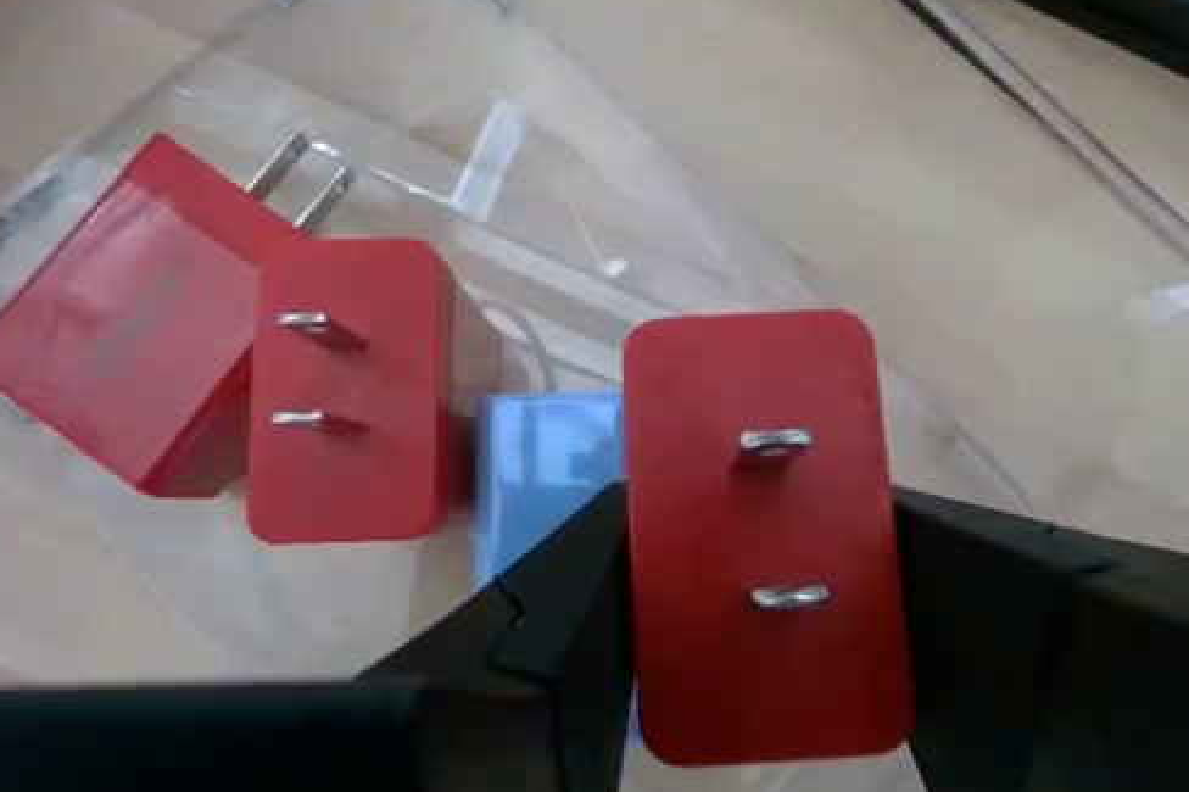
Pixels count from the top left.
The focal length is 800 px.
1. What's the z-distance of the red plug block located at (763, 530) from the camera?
Approximately 8.2 centimetres
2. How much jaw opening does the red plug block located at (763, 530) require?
Approximately 2.8 centimetres
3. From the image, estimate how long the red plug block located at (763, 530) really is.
Approximately 4.7 centimetres
